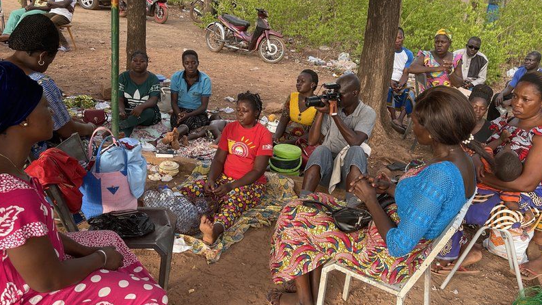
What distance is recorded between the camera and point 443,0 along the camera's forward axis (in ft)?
36.8

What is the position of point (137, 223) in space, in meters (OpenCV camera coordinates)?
(-0.79, 0.42, 2.68)

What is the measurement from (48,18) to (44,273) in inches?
89.4

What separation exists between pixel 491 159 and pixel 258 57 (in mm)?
8355

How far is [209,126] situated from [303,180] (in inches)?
71.2

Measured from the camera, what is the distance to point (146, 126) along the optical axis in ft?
18.9

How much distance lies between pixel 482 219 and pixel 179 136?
3.53 m

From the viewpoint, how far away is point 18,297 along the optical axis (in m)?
1.80

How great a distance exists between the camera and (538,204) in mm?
3417

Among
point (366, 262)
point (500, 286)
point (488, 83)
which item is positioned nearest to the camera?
point (366, 262)

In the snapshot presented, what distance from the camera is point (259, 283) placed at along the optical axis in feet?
10.5

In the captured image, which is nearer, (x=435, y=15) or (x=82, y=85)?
(x=82, y=85)

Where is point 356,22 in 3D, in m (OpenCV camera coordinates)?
(2.17, -3.28, 11.23)

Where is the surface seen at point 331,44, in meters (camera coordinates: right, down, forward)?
(1.61, -2.88, 11.88)

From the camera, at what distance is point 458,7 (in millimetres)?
10854

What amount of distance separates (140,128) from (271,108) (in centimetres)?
211

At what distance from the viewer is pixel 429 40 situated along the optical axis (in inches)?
424

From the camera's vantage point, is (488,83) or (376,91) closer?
(376,91)

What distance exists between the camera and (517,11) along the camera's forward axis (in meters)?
11.0

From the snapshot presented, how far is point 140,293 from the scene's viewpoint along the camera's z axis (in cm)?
204

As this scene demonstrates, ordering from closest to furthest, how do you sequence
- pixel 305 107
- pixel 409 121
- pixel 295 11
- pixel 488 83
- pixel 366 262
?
pixel 366 262
pixel 305 107
pixel 409 121
pixel 488 83
pixel 295 11

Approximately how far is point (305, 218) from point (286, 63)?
8362 mm

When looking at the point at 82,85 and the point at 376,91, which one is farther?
the point at 82,85
